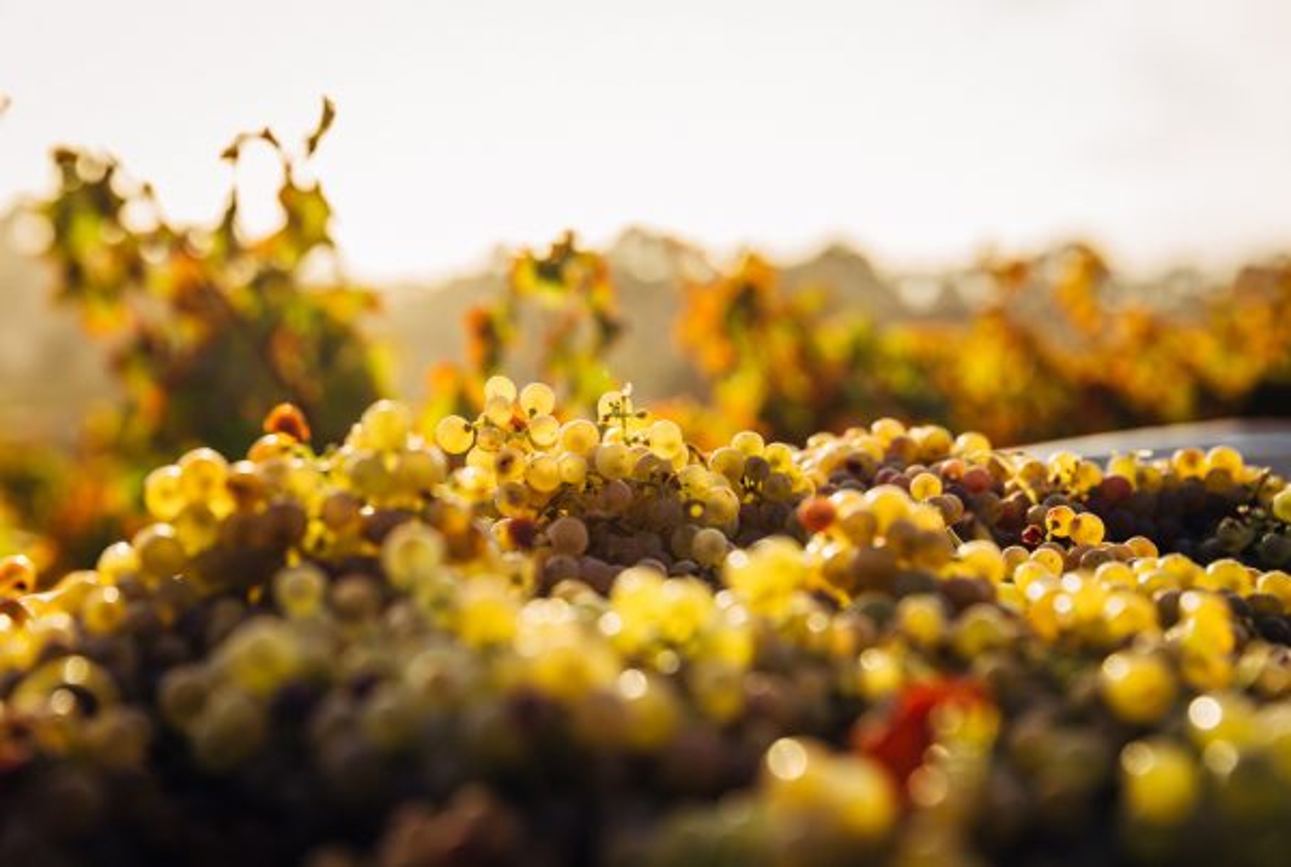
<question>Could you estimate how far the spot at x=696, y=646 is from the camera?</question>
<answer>335 mm.</answer>
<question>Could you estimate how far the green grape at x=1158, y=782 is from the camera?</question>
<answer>308 mm.</answer>
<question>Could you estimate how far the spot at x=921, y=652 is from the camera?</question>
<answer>341 mm.</answer>
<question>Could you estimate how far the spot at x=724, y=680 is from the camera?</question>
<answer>321 mm.</answer>
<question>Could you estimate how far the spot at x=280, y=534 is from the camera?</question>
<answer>358 mm.</answer>
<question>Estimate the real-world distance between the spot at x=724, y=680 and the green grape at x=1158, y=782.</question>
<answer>73 mm.</answer>
